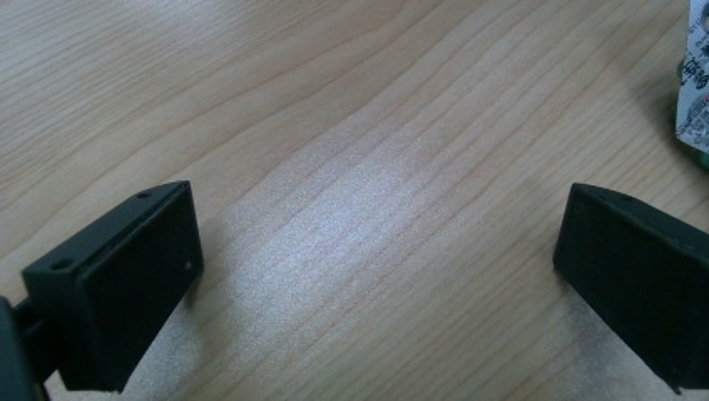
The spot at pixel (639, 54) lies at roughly 13 centimeters from the camera.
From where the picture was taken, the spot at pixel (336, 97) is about 12 centimeters away.
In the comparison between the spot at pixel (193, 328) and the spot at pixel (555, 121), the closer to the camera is the spot at pixel (193, 328).
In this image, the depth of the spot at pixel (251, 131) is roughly 11 centimeters.
